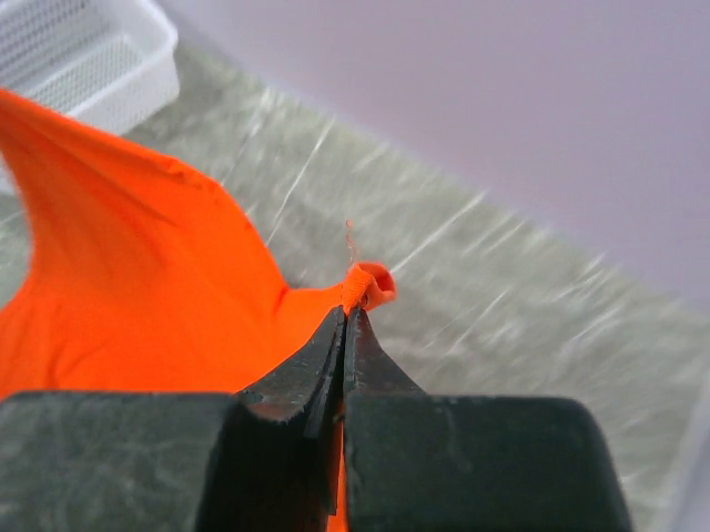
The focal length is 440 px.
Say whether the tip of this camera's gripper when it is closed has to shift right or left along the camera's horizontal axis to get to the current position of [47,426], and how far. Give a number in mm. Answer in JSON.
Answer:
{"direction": "left", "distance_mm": 19}

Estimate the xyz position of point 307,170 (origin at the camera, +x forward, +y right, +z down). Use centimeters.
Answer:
(61.0, -7.8, -13.1)

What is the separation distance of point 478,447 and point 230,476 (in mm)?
20

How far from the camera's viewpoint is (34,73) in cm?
69.1

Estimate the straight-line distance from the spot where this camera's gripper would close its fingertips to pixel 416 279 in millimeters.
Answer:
397

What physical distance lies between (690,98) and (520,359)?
29.8cm

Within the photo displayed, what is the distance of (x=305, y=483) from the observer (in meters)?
0.06

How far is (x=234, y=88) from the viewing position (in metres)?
0.67

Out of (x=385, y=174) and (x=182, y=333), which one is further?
(x=182, y=333)

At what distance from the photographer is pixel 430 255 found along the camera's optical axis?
0.55 meters

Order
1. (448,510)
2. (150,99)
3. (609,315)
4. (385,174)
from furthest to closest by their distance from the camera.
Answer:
(150,99) → (385,174) → (609,315) → (448,510)

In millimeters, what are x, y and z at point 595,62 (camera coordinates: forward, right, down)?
(350, 188, -163)

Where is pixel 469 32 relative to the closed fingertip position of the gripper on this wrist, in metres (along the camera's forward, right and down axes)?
(0.248, 0.103, -0.230)

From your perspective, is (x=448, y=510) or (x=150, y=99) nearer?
(x=448, y=510)

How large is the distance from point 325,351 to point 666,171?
0.42 metres

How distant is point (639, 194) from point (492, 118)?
0.548ft

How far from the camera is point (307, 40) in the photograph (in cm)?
54.7

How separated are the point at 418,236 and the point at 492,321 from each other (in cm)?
13.9

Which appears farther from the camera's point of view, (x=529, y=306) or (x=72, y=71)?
(x=72, y=71)

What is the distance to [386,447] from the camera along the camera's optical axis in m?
0.03

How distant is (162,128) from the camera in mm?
656

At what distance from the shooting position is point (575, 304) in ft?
1.69

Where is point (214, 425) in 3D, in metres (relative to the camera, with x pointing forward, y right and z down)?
(0.033, -0.011, 0.012)

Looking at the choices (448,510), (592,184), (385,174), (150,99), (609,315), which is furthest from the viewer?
(150,99)

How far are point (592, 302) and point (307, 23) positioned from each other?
476mm

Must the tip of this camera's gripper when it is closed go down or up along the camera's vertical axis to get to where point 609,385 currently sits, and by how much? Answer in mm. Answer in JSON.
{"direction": "down", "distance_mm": 117}

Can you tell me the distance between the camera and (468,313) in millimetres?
521
